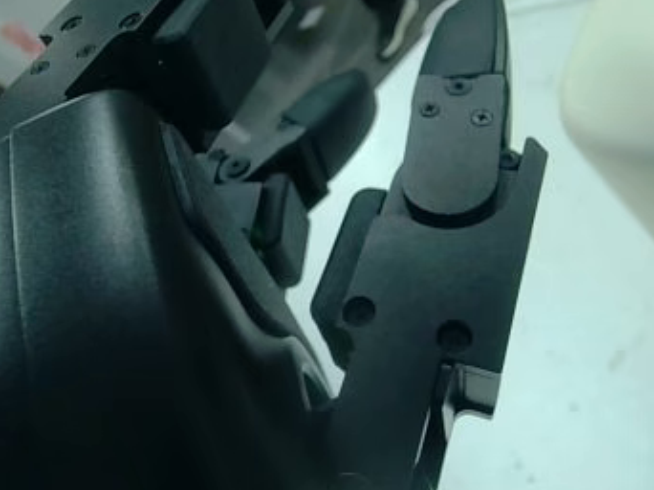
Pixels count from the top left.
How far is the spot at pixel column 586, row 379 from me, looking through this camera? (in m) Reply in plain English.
The camera sees the spot at pixel column 586, row 379 at a depth of 0.257 m.

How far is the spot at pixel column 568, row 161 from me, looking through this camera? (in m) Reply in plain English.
The camera sees the spot at pixel column 568, row 161 at a depth of 0.318 m.

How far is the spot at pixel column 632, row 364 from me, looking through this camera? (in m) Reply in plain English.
The camera sees the spot at pixel column 632, row 364 at a depth of 0.245 m.

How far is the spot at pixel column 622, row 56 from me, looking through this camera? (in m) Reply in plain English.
The camera sees the spot at pixel column 622, row 56 at a depth of 0.130 m.

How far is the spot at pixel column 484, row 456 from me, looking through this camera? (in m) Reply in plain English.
The camera sees the spot at pixel column 484, row 456 at a depth of 0.275 m.

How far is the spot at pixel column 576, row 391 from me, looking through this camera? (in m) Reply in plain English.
The camera sees the spot at pixel column 576, row 391 at a depth of 0.258 m.

